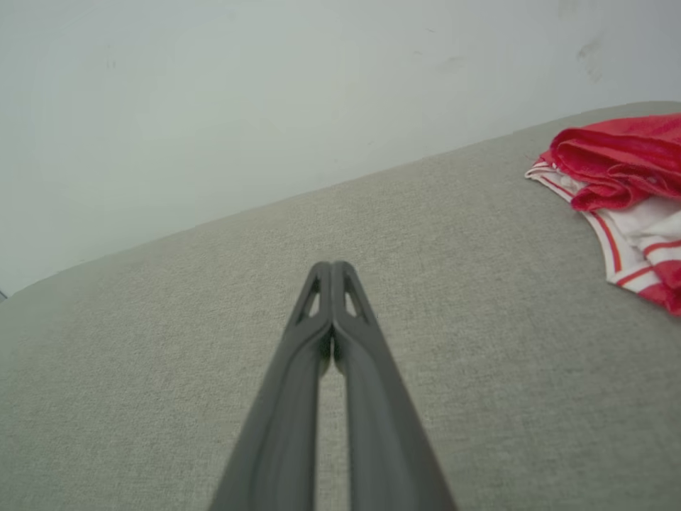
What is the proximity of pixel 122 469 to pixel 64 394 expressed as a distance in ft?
0.406

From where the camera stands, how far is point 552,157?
0.904ft

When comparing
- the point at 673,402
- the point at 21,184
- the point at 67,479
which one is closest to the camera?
the point at 673,402

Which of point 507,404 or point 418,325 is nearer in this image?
point 507,404

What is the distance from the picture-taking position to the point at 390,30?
531 mm

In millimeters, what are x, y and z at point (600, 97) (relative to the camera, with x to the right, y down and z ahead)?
(426, -259, 562)

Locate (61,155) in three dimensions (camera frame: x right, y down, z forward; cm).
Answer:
(-57.9, -20.7, 68.1)

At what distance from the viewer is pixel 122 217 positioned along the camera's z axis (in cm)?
75.8

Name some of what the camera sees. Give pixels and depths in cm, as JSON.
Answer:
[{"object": "garment", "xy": [679, 199], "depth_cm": 19.6}]

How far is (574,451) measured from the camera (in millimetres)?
150

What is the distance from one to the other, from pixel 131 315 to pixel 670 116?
0.506 meters

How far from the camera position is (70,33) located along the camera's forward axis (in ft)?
1.816

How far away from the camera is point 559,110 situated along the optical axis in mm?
576

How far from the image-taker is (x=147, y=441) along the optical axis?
22.2cm

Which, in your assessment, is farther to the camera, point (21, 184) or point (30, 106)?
point (21, 184)

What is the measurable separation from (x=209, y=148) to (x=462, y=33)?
1.564 feet

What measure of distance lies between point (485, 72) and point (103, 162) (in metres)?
0.738

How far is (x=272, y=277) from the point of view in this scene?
0.314m
